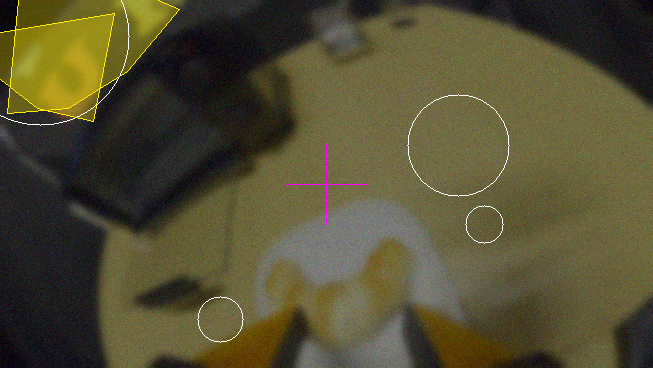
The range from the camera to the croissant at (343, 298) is 12.9 centimetres.
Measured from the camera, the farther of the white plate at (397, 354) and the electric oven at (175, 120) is the electric oven.
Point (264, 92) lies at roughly 25.1 centimetres from the camera.
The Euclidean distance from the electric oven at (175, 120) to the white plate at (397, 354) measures 57.7 centimetres.
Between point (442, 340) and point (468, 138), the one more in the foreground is point (442, 340).
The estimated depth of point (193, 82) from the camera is 19.7 centimetres.
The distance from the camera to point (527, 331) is 8.7 centimetres.
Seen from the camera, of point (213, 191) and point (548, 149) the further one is point (213, 191).
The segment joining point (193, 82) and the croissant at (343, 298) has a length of 23.4 centimetres.
